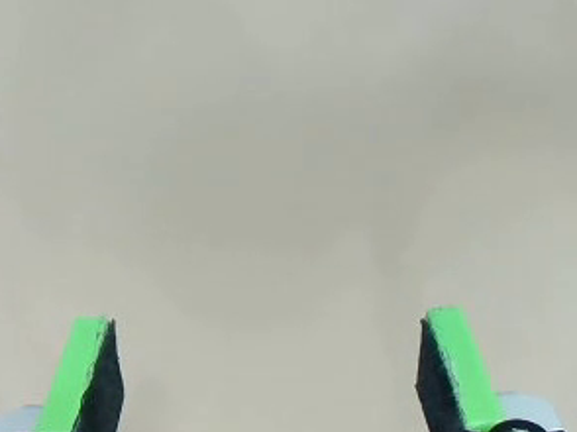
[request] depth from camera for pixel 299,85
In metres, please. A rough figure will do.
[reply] About 0.38 metres.
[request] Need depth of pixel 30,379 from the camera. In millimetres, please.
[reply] About 312 millimetres.
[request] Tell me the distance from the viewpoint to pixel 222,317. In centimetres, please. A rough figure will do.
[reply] About 33 centimetres.
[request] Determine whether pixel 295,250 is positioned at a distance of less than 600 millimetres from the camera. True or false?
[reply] True.
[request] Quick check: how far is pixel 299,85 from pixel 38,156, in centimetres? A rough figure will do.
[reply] About 14 centimetres.
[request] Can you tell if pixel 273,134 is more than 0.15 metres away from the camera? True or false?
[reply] True.
